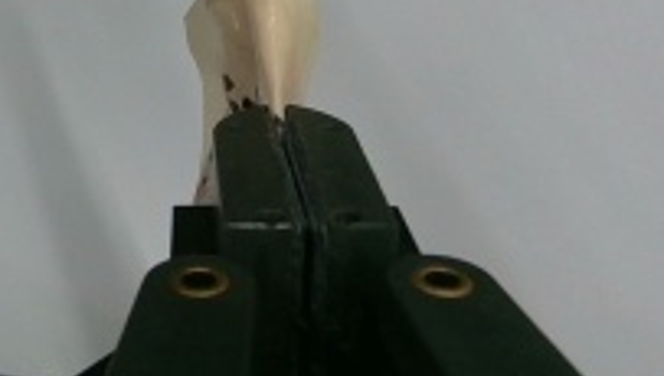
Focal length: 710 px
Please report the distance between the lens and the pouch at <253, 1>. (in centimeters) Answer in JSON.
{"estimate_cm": 9.7}

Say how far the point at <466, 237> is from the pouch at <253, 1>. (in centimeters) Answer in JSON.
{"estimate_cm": 20.6}

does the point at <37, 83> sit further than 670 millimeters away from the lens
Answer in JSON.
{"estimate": false}

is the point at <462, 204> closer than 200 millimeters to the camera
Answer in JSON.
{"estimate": false}

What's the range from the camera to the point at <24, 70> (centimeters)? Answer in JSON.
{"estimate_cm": 27.3}

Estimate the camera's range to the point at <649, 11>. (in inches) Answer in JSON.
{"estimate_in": 14.9}

